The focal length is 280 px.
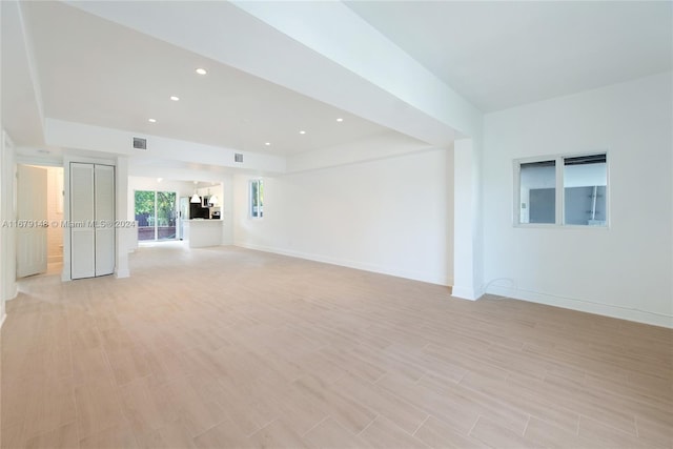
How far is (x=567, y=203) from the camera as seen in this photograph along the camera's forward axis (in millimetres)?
3977

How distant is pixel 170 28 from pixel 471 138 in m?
3.85

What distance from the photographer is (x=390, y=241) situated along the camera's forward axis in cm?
589

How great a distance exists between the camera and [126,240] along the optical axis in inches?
222

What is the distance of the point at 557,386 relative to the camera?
2.11 meters

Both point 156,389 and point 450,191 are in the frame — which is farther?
point 450,191

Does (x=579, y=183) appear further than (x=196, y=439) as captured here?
Yes

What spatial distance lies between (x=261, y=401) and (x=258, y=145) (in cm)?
572

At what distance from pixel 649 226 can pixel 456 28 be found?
3241 millimetres

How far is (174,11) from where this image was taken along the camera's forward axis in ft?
5.24

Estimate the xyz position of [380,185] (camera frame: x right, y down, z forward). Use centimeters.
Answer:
(94, -83, 607)

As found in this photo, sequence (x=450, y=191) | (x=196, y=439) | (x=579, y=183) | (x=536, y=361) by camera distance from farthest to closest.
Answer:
(x=450, y=191), (x=579, y=183), (x=536, y=361), (x=196, y=439)

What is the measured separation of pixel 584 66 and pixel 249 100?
3968 mm

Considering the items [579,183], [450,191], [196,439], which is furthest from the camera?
[450,191]

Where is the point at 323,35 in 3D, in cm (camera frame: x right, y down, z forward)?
(-10, -137, 205)

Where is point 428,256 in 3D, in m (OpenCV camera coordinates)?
(1.72, 0.59, 5.29)

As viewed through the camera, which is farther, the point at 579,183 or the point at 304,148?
the point at 304,148

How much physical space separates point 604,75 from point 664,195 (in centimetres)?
152

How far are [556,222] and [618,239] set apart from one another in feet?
2.19

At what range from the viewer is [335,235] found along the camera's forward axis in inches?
278

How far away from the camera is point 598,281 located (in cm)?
364

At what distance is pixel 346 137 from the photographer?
19.1 ft
